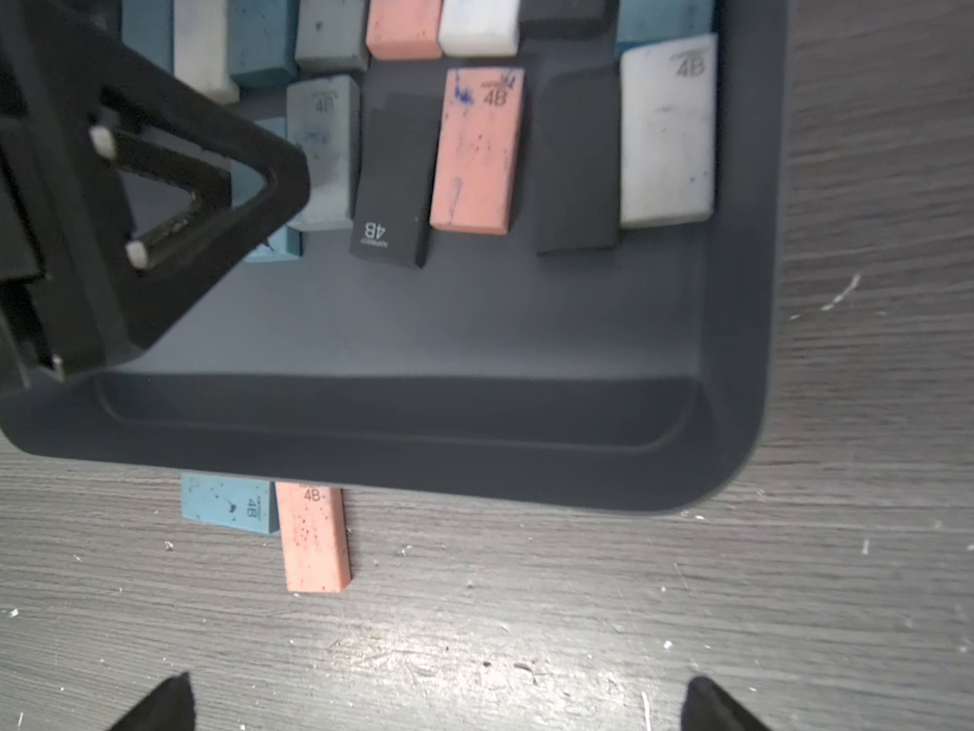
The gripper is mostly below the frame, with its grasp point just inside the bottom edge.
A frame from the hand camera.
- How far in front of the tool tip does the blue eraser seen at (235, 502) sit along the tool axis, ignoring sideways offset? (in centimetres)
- Approx. 10.3 centimetres.
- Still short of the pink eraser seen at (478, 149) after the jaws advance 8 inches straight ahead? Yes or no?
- no
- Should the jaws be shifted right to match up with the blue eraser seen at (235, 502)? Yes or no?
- no
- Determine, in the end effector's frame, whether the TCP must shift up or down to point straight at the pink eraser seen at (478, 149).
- Up.
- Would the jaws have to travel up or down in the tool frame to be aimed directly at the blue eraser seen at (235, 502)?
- Down.
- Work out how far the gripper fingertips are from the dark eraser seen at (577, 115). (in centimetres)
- Roughly 14.9 centimetres.
